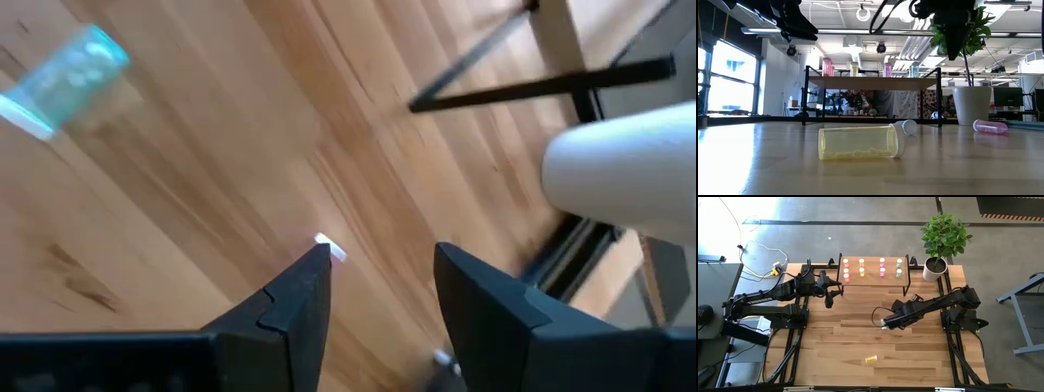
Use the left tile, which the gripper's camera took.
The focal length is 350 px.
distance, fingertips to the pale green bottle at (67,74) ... 20.6 cm
